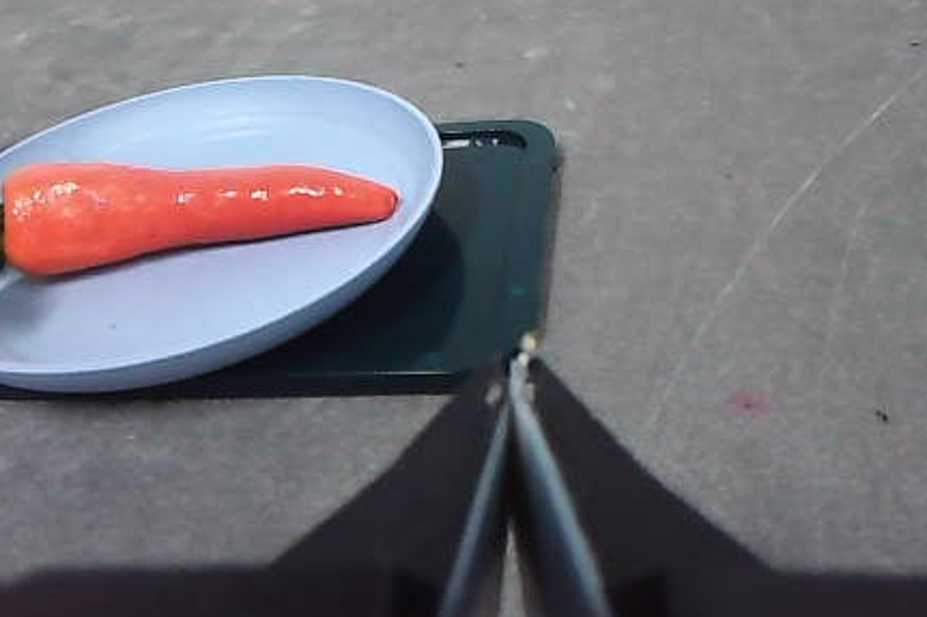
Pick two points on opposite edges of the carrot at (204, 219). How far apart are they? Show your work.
Actual span ≈ 12.6 cm
Endpoints: (5, 219), (377, 219)
Apparent span = 377 - 5 = 372 px
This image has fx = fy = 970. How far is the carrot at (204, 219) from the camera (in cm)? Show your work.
Depth = focal length · actual span / apparent span = 970 · 12.6 / 372 = 32.9 cm
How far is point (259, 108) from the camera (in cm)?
42.6
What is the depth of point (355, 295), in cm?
31.3
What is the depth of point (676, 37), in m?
0.494
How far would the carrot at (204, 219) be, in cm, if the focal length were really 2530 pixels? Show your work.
Depth = focal length · actual span / apparent span = 2530 · 12.6 / 372 = 85.7 cm
